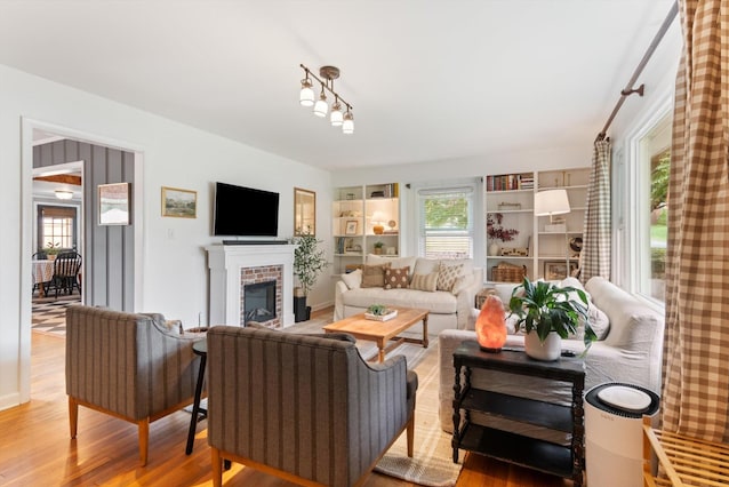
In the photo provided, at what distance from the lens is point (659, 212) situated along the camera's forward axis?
248 cm

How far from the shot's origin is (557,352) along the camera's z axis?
68.7 inches

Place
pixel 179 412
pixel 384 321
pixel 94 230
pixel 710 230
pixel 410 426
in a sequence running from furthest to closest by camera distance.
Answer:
pixel 94 230, pixel 384 321, pixel 179 412, pixel 410 426, pixel 710 230

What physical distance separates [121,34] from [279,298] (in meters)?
3.46

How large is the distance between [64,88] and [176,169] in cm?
111

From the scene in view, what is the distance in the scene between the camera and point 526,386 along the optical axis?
6.38 ft

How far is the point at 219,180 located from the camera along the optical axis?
14.1 ft

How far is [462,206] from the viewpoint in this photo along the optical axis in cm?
580

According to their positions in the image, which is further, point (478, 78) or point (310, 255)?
point (310, 255)

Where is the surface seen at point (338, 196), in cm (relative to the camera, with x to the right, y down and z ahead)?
(-48, -89, 667)

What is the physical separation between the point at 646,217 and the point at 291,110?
3.17 meters

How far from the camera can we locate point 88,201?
4342mm

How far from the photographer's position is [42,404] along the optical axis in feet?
8.53

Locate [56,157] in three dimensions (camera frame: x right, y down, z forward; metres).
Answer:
(-4.06, -1.14, 4.71)

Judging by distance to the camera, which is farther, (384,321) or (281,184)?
(281,184)

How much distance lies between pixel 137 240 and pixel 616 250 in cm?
460

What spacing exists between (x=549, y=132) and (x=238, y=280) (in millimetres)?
4037

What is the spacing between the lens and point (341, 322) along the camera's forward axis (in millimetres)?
3442

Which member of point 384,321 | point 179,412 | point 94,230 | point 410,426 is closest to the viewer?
point 410,426

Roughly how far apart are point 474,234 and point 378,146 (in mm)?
2110

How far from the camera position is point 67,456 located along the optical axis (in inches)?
76.7

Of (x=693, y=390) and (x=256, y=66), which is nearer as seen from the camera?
(x=693, y=390)

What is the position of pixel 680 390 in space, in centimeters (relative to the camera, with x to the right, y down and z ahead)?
(112, 52, 126)
